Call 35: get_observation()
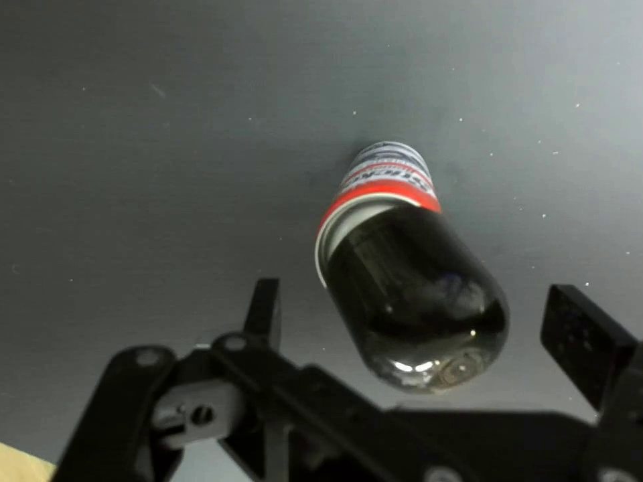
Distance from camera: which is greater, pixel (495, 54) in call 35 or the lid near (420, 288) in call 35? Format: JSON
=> {"result": "pixel (495, 54) in call 35"}
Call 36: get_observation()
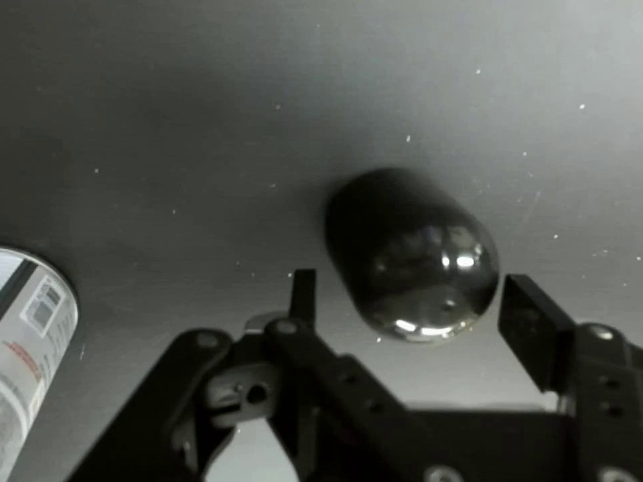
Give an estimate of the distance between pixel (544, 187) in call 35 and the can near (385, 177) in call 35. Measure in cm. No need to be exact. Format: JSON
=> {"result_cm": 16}
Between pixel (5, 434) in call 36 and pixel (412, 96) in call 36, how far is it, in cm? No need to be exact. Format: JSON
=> {"result_cm": 16}
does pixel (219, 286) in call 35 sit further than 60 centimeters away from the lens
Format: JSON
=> {"result": false}
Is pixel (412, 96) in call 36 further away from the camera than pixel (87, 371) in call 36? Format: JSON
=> {"result": false}
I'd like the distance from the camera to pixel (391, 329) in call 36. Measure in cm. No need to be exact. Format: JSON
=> {"result_cm": 16}
